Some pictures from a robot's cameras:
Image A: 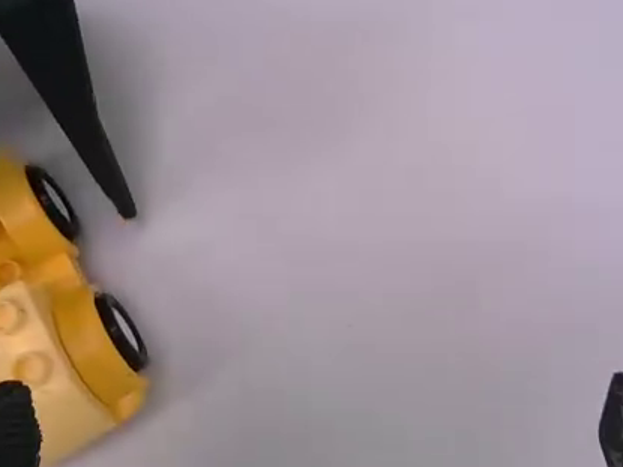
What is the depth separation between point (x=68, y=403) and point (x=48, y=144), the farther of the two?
About 2.0 inches further away.

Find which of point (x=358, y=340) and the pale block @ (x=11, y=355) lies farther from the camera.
Point (x=358, y=340) is the farther one.

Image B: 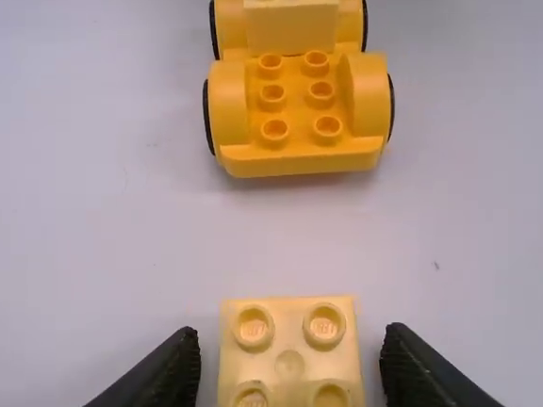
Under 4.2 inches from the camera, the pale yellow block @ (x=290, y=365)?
yes

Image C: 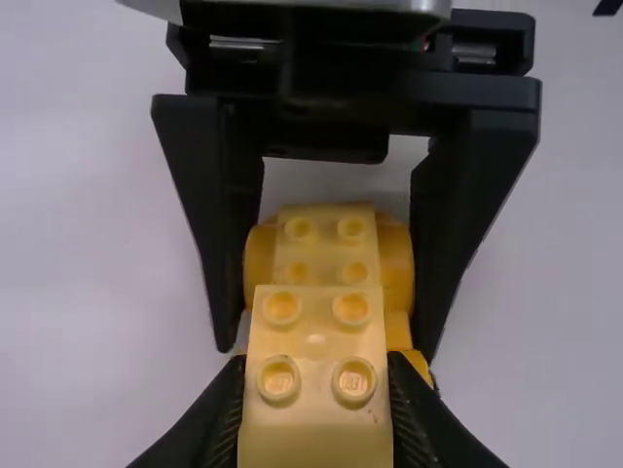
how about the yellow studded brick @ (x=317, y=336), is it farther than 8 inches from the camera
no

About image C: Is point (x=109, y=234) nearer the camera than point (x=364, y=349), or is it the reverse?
It's point (x=364, y=349).

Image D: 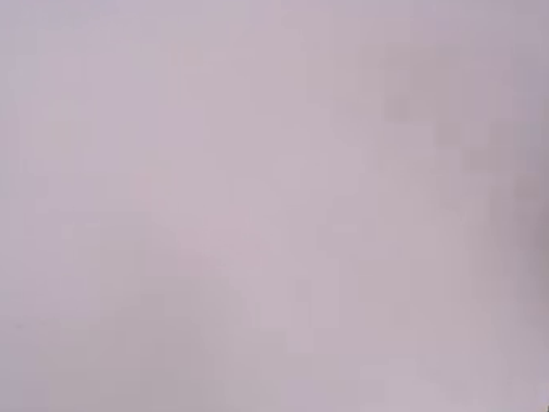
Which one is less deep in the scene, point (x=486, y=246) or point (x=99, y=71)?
Point (x=486, y=246) is closest.

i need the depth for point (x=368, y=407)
That's 7.6 inches.

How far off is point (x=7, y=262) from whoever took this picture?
I'd estimate 8.5 inches.

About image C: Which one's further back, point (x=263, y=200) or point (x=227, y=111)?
Probably point (x=263, y=200).

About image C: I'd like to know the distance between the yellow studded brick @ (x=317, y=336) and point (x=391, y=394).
Best guess: 0.8 inches.

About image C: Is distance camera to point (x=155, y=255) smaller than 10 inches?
yes

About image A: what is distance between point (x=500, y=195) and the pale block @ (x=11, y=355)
Somewhere around 6.6 inches.

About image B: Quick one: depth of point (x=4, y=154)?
5.7 inches.

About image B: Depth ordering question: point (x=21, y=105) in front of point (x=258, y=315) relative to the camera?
no

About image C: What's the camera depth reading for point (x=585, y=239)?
Roughly 6.3 inches.

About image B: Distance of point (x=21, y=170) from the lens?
The depth is 5.5 inches.

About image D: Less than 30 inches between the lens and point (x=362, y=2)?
yes

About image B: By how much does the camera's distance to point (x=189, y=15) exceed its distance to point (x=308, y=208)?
Roughly 2.5 inches.

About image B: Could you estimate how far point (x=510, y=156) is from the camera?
It's 5.2 inches away.

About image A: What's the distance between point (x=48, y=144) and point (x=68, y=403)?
Roughly 3.8 inches.

